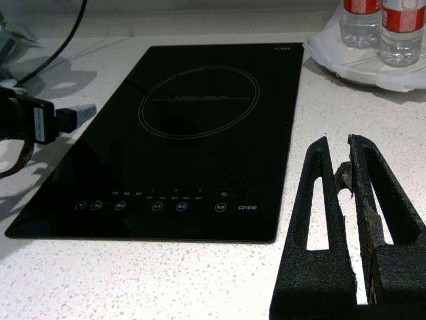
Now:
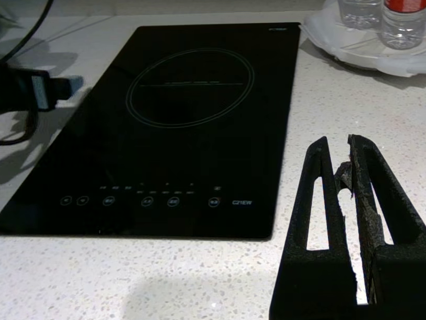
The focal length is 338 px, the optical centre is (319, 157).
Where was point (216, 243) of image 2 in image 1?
[222, 245]
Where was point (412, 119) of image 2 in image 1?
[409, 131]
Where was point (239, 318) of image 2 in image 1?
[244, 315]
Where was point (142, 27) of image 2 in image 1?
[154, 46]
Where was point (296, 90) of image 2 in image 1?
[299, 104]
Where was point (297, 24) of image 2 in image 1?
[300, 44]
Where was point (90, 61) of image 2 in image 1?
[106, 78]
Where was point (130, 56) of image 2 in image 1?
[142, 73]
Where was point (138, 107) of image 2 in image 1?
[149, 119]
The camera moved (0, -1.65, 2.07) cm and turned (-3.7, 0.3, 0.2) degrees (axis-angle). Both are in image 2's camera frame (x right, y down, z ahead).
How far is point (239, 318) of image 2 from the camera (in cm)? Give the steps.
In image 1: (244, 315)
Lens distortion: small
With the camera's turn undone = (244, 315) rotated by (3.7, -0.3, -0.2) degrees = (245, 290)
Disparity in y = 290 - 318 = -28 px
Pixels from centre = 290 - 157 = 133 px
Depth = (focal length * move down - pixels from centre * move ahead) / disparity = (338 * (-1.65) - 133 * 2.07) / (-28) = (-557.7 - 275.31) / (-28) = -833.01 / (-28) = 29.8 cm
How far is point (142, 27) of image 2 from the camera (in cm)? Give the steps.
In image 1: (154, 46)
Lens distortion: small
With the camera's turn undone = (154, 46) rotated by (3.7, -0.3, -0.2) degrees = (147, 22)
Disparity in x = 147 - 142 = 5 px, too small to triangulate
Depth ~ 62.9 cm
